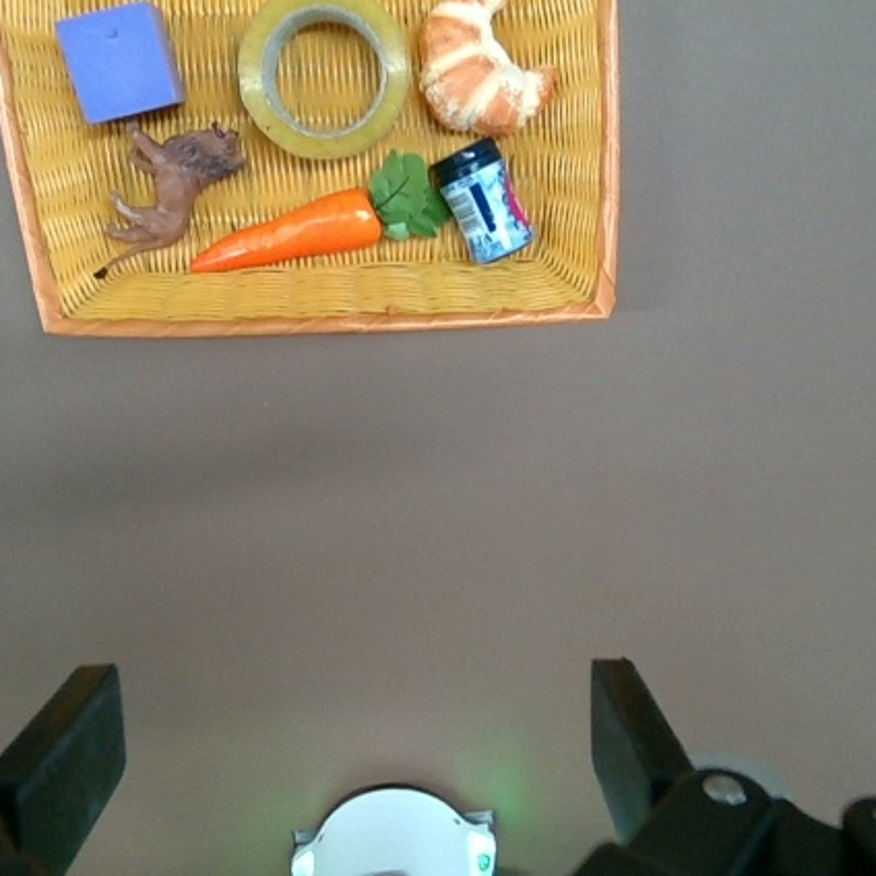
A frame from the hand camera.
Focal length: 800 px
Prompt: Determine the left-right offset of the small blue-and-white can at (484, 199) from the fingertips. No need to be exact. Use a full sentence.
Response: The side-to-side move that centers the gripper on the small blue-and-white can at (484, 199) is 6 centimeters right.

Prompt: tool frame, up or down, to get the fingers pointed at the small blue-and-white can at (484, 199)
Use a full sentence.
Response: For pointing at the small blue-and-white can at (484, 199), the required vertical shift in the gripper frame is up.

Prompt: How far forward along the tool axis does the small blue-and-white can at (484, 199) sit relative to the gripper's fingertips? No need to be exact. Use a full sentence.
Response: The forward distance from the fingertips along the gripper's axis to the small blue-and-white can at (484, 199) is 40 centimeters.

